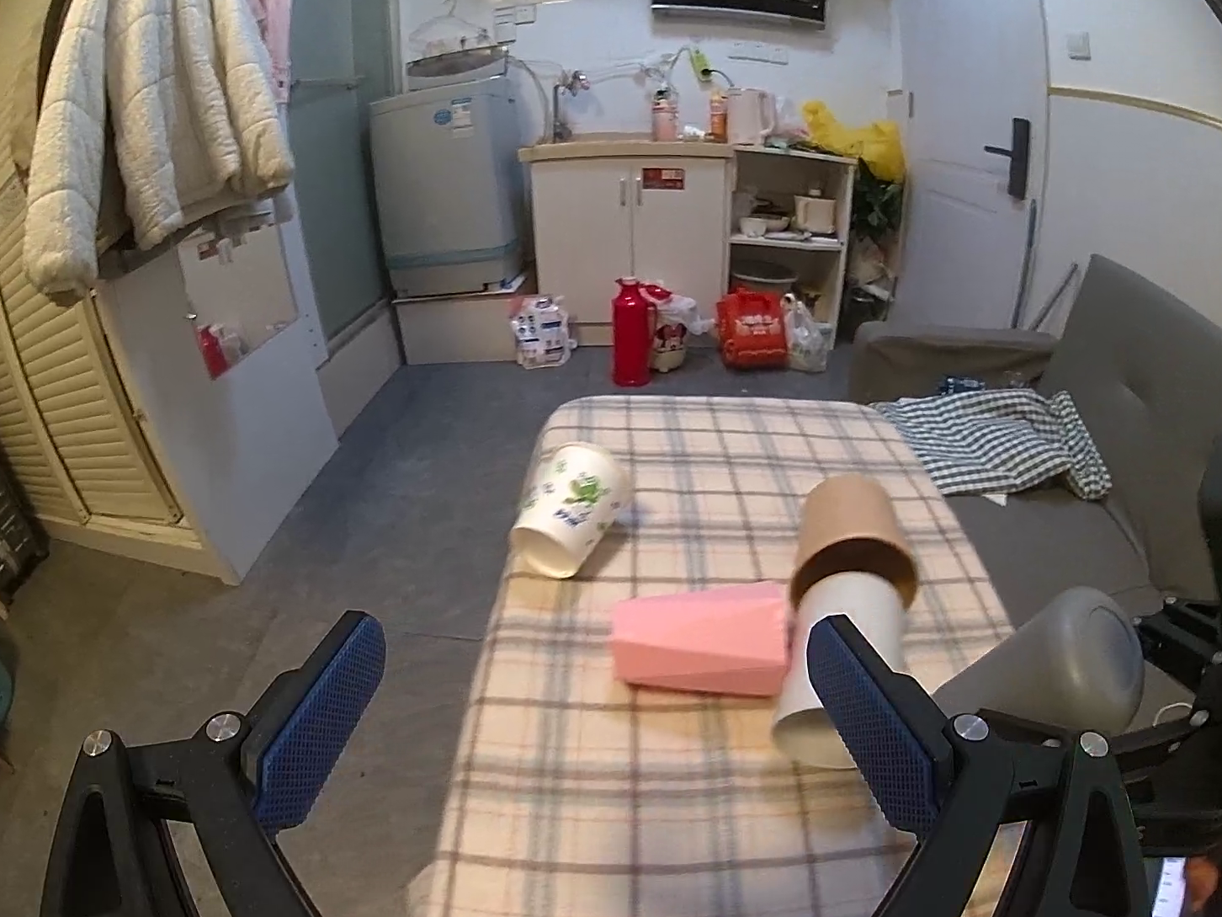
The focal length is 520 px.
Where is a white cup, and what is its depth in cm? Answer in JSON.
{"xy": [578, 492], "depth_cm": 36.2}
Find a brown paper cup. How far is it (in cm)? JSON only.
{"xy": [849, 526], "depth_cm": 28.6}
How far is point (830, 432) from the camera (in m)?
0.517
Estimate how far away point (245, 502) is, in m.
1.058
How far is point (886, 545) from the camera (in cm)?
27.2
